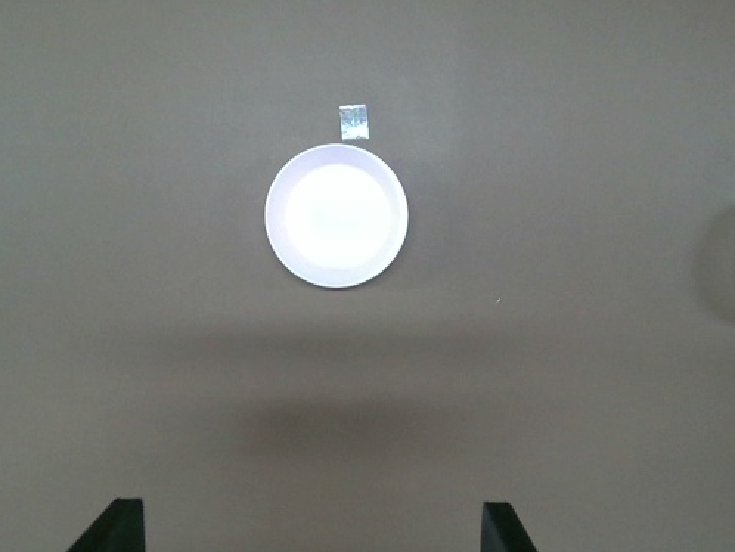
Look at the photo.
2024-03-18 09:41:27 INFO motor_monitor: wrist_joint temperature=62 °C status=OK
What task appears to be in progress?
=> Possibly approaching a white dish
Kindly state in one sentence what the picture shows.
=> The picture shows a round white dish and a small shiny silver piece on a grey-brown surface, viewed from above a gripper.
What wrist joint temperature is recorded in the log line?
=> The recorded wrist joint temperature is 62 °C.
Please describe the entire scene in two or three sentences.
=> A round white dish with a bright interior rests on a plain grey-brown surface, with a small shiny silver piece just beyond its rim. Two dark gripper tips are visible at the bottom edge, and a faint, darker rounded shape appears at the right edge.
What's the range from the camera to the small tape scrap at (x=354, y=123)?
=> 20.1 inches, roughly.
